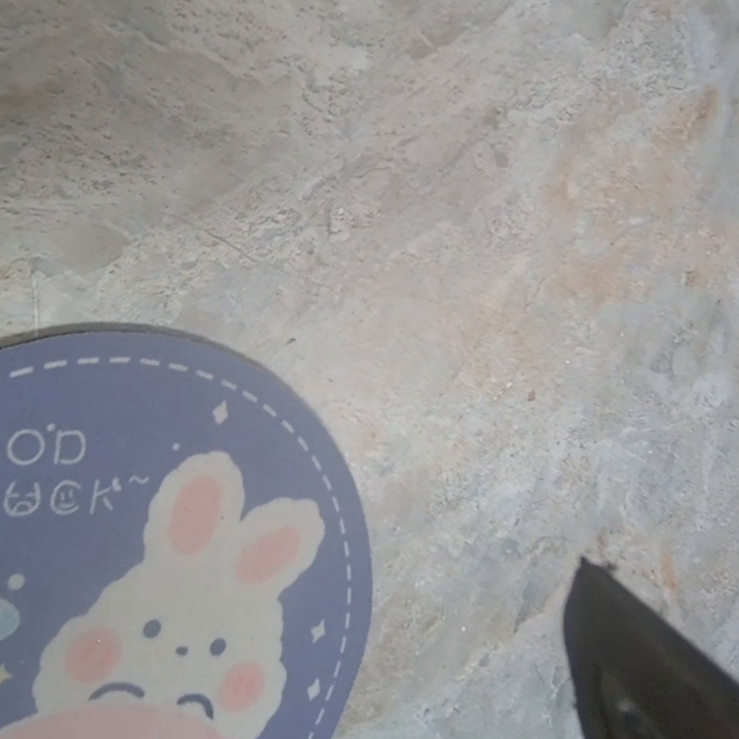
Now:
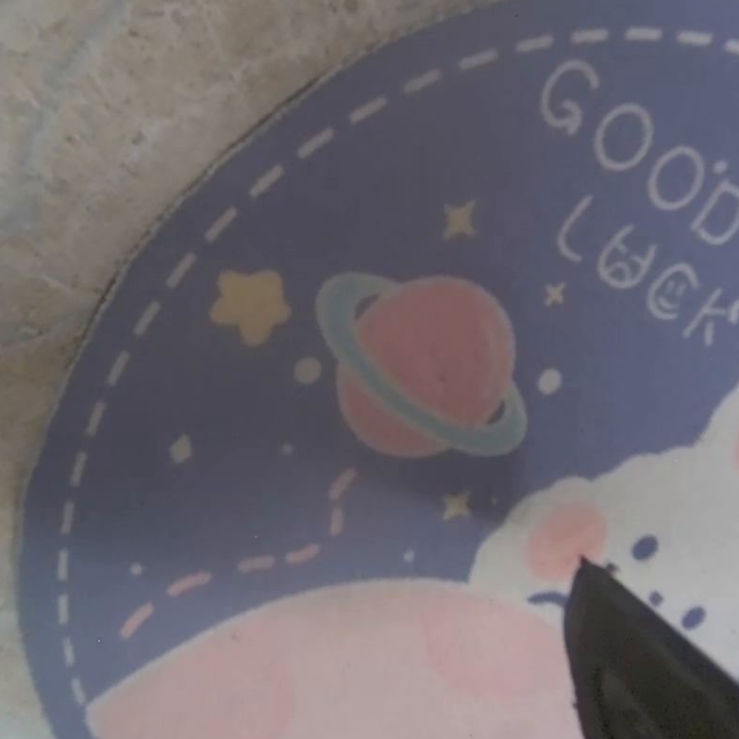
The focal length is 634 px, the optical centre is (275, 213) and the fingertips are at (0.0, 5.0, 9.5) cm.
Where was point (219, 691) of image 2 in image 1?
out of view
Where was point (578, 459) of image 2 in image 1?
[68, 608]
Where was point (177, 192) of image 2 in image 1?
out of view
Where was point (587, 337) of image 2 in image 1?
[26, 547]
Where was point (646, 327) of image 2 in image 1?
[62, 521]
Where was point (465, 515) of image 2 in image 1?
[10, 677]
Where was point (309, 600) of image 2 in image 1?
out of view
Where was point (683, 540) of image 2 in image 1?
[176, 610]
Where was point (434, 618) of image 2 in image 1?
out of view
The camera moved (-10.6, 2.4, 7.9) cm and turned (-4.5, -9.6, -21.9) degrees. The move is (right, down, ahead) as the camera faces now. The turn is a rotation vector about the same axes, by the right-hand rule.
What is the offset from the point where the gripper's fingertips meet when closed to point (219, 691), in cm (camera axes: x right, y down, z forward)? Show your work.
Match in image 1: out of view, so can't triangulate
Depth ≈ 10.7 cm
Right of the camera ≈ -0.9 cm
Down from the camera ≈ 7.5 cm
From the fingertips = (right, down, depth) − fingertips = (-0.9, 7.5, 10.7) − (0.0, 5.0, 9.5) = (-0.9, 2.5, 1.2) cm
Between the fingers? no
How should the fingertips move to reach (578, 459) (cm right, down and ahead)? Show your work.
Match in image 1: (68, 608)
Lens distortion: small
Without the rotation = (68, 608) rotated by (4.5, 9.6, 21.9) degrees = (74, 449)
Parallax in x = 74 − 578 = -504 px
Pixels from centre = 74 − 275 = -201 px
Depth = (focal length × move right − pixels from centre × move ahead) / parallax = (634 × (-10.6) − (-201) × 7.9) / (-504) = (-6720.4 − (-1587.9)) / (-504) = -5132.5 / (-504) = 10.2 cm
Right of the camera ≈ 4.9 cm
Down from the camera ≈ 3.7 cm
From the fingertips = (right, down, depth) − fingertips = (4.9, 3.7, 10.2) − (0.0, 5.0, 9.5) = (4.9, -1.3, 0.7) cm
Between the fingers? maybe
